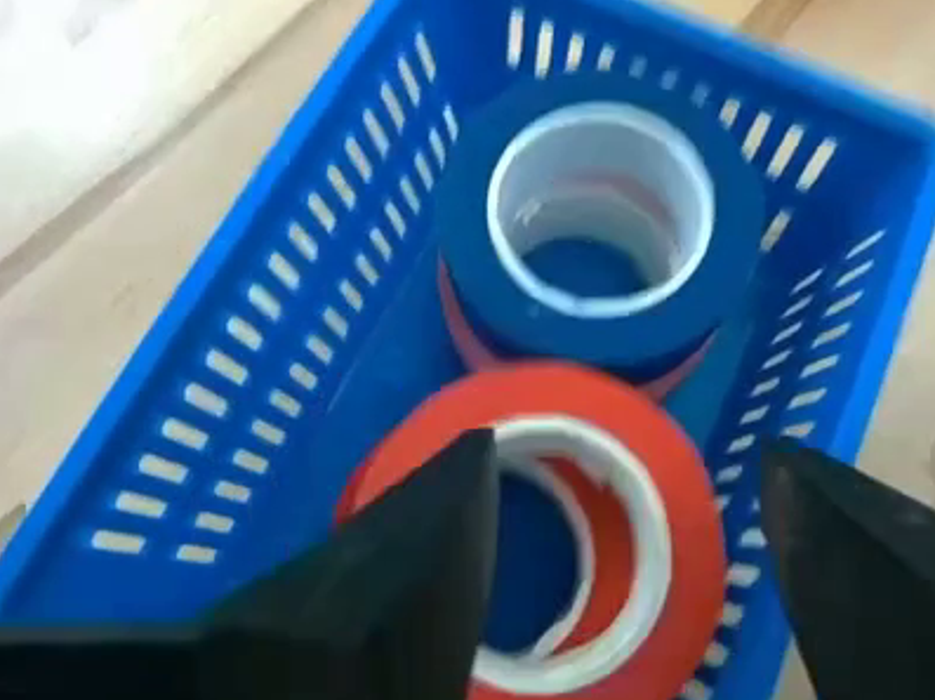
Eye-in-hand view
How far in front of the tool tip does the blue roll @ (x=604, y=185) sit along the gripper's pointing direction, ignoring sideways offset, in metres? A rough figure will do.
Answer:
Approximately 0.09 m.
